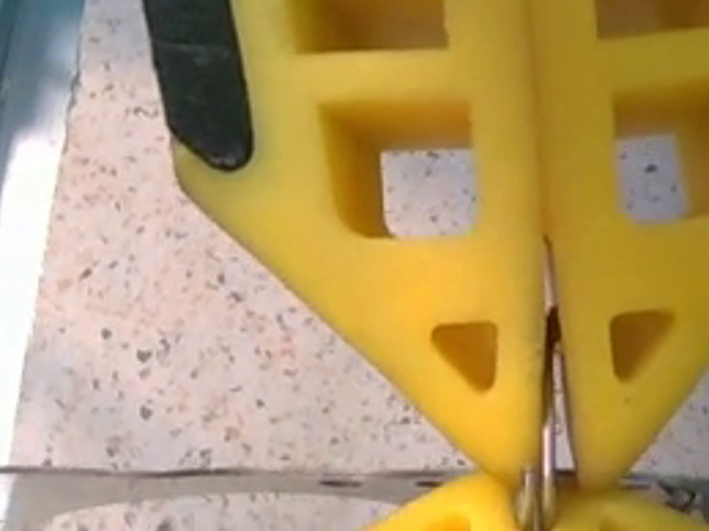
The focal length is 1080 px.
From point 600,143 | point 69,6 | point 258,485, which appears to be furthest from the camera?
point 69,6

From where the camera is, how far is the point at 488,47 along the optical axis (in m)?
0.073

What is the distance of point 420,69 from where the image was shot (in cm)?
7.4

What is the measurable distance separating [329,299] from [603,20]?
0.096 feet

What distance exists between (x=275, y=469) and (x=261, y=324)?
0.043 meters

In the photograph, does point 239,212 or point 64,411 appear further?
point 64,411

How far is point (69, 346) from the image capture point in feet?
1.058

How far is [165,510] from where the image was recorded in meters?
0.305

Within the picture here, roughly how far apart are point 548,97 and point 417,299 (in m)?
0.018

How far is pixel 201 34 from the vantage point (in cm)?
7.6

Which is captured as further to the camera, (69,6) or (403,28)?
(69,6)

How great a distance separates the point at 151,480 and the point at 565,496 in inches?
9.25

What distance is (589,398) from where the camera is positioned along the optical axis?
0.269 feet

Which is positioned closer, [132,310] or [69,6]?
[132,310]

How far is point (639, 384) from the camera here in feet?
0.267

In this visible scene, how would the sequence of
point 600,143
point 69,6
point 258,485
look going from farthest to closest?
point 69,6
point 258,485
point 600,143

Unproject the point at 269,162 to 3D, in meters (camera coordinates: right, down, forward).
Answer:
(-0.006, -0.007, 0.079)

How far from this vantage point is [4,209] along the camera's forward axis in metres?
0.346

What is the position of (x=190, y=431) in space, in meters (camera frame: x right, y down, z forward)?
(-0.044, 0.045, 0.314)

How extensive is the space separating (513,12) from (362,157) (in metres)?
0.019

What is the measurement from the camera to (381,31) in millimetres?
82

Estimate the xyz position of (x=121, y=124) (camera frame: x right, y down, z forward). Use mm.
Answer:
(-73, -46, 353)

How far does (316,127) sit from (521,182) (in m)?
0.015
